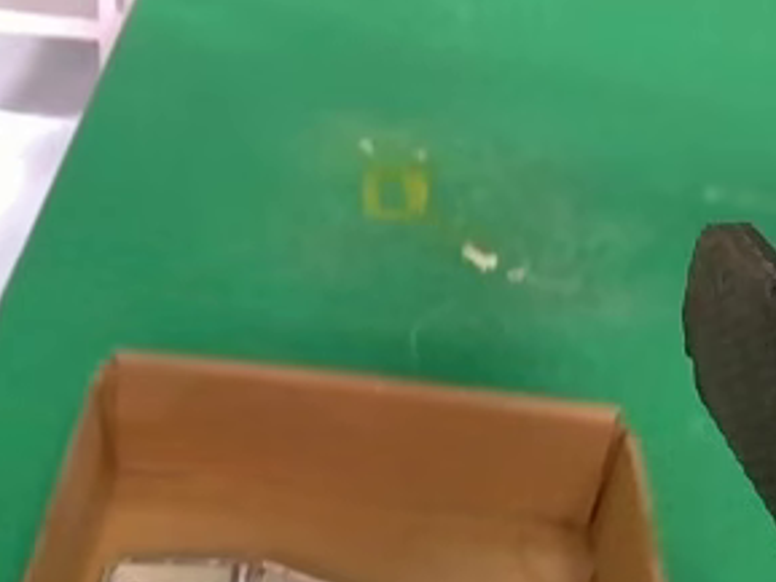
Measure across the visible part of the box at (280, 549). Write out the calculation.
Real size ≈ 18.9 cm
Edge pixels: (36, 549), (653, 549)
Apparent size = 653 - 36 = 617 px
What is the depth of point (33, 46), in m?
2.04
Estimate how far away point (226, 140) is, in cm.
59.1
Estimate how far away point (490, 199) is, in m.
0.56
